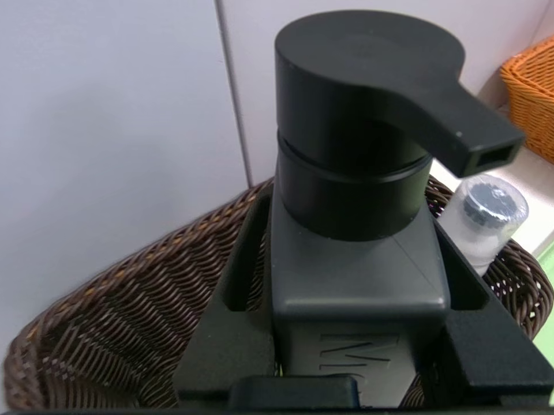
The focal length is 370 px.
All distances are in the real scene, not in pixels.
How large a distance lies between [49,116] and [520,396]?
0.683ft

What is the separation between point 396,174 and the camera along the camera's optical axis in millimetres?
90

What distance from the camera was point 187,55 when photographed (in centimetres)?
19.8

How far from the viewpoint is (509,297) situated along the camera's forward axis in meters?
0.240

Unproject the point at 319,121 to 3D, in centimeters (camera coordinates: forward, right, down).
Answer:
(8.3, 1.0, -1.9)

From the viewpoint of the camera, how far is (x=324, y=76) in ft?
0.248

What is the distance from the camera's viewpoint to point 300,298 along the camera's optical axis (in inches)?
3.79

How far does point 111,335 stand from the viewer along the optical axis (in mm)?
265

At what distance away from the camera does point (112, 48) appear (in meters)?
0.176

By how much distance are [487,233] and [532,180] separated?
0.273 m

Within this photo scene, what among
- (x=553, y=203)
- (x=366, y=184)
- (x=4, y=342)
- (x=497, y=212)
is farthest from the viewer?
(x=553, y=203)

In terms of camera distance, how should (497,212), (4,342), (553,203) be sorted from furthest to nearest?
1. (553,203)
2. (4,342)
3. (497,212)

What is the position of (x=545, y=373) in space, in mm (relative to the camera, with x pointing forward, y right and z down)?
(85, 66, 41)

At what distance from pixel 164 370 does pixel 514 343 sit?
0.916ft

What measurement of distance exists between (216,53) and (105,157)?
0.082 metres

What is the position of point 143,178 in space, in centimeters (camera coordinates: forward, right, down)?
(22.9, -7.9, -1.7)

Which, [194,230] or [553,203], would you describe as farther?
[553,203]

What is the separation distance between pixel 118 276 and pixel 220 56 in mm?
151

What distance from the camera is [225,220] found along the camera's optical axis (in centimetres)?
27.5

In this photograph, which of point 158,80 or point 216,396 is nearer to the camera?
point 216,396

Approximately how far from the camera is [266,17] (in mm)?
210
